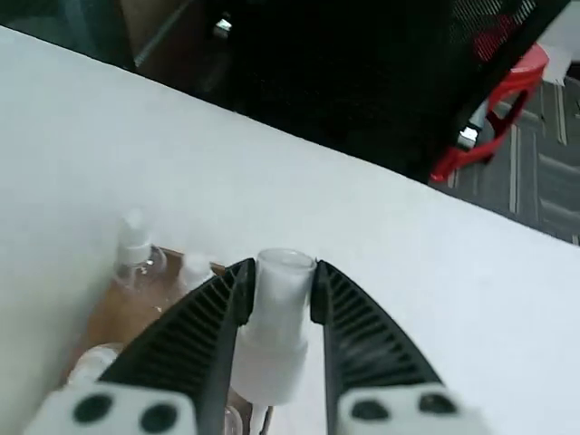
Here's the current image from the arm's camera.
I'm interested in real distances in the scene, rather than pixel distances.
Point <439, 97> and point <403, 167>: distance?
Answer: It comes to 7.4 inches.
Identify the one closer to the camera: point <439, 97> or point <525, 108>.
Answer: Point <439, 97> is closer.
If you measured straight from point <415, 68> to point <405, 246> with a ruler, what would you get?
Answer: Close to 12.9 inches.
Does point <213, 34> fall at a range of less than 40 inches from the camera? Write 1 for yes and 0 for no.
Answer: 1
